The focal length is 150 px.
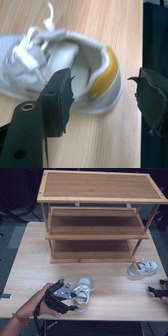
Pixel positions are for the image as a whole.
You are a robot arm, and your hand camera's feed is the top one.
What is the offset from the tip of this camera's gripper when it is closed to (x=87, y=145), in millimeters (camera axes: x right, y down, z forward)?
(-14, 59, 48)

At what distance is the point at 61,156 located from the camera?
15.9 cm

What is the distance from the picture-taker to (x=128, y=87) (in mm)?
180

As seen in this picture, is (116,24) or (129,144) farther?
(116,24)

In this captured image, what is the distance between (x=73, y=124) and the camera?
170 mm

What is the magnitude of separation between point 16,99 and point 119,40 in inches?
6.02

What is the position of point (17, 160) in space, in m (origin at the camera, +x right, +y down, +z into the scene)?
(-0.021, 0.024, 0.049)

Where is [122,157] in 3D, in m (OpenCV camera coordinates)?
(0.040, 0.075, 0.152)

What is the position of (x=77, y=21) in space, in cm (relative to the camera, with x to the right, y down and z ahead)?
(-1.0, -9.3, 22.6)

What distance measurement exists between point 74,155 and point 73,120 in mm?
36

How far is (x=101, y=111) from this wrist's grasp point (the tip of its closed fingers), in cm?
6.2

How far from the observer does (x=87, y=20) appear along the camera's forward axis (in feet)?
0.74

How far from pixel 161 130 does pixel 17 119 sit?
74mm

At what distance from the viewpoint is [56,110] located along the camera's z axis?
7.9 cm

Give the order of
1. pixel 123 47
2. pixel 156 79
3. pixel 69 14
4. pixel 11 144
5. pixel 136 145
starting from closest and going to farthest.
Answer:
pixel 11 144 < pixel 156 79 < pixel 136 145 < pixel 123 47 < pixel 69 14

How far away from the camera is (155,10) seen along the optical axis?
29.4 cm

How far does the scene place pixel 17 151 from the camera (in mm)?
52

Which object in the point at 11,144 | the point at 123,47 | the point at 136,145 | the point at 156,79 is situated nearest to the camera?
the point at 11,144

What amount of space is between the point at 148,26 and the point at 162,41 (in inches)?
1.73

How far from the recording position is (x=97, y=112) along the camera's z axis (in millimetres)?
169

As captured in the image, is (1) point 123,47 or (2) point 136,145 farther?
(1) point 123,47

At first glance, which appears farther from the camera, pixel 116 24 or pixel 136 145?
pixel 116 24

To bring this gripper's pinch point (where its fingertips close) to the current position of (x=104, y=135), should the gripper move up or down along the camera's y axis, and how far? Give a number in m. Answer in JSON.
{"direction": "down", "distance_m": 0.049}

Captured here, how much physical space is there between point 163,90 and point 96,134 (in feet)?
0.34

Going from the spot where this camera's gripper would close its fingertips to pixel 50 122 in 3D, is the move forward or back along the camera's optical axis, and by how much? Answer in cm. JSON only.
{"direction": "back", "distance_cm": 2.9}

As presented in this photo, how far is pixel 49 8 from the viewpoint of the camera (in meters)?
0.24

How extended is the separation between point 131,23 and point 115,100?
0.12 metres
